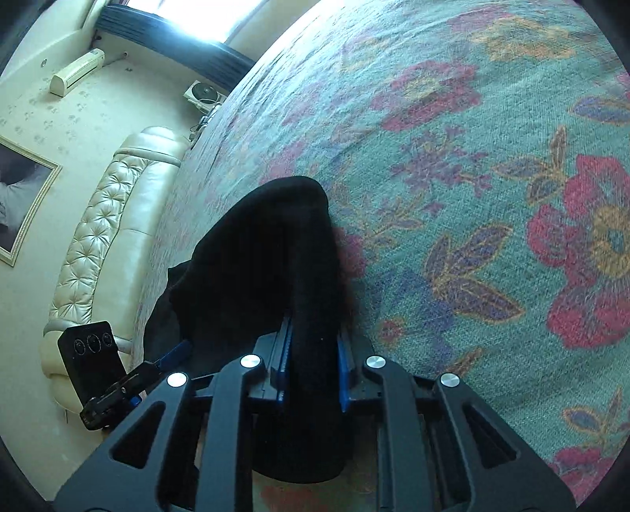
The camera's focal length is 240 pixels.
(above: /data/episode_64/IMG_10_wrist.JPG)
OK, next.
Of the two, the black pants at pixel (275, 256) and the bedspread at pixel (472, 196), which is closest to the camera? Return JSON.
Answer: {"estimate": "bedspread"}
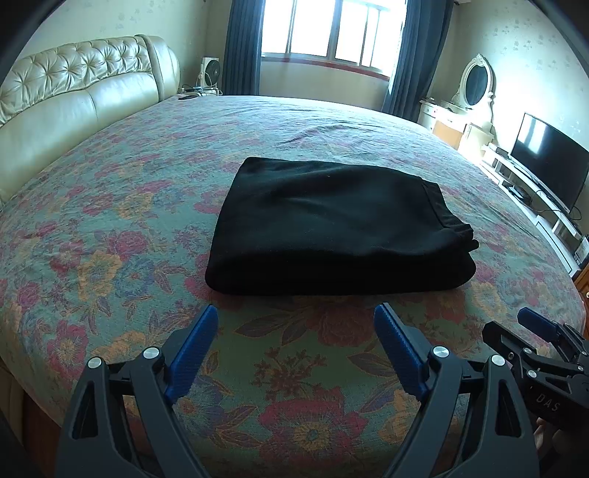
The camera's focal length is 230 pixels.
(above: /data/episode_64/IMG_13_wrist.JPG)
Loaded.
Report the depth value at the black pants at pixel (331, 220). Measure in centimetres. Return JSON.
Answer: {"estimate_cm": 22.6}
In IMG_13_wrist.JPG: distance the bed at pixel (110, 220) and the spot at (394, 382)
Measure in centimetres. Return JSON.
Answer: {"estimate_cm": 41.7}
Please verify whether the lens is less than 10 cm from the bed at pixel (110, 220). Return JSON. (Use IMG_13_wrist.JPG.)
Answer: {"estimate": false}
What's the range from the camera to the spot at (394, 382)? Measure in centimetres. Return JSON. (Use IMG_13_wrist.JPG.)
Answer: {"estimate_cm": 15.3}
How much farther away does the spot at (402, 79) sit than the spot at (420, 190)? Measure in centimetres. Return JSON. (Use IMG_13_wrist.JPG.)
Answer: {"estimate_cm": 187.1}
